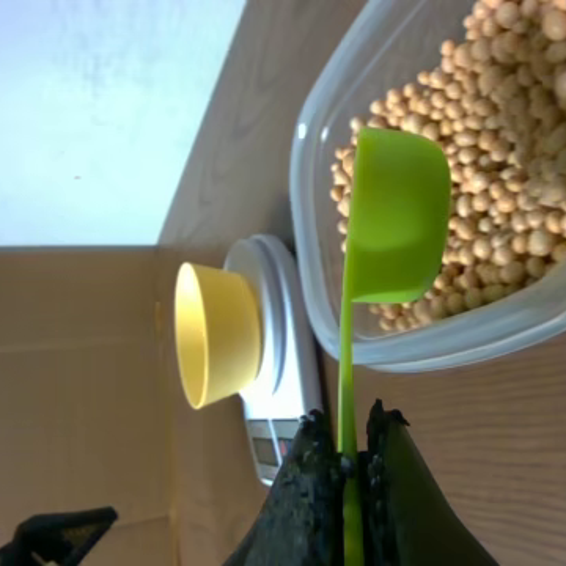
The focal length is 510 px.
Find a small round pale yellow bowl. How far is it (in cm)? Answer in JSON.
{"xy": [217, 324], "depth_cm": 37.3}
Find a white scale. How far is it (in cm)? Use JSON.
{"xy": [280, 395], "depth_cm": 41.0}
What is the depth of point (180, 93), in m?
0.669
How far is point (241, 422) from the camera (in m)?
0.595
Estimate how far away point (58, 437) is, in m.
1.046
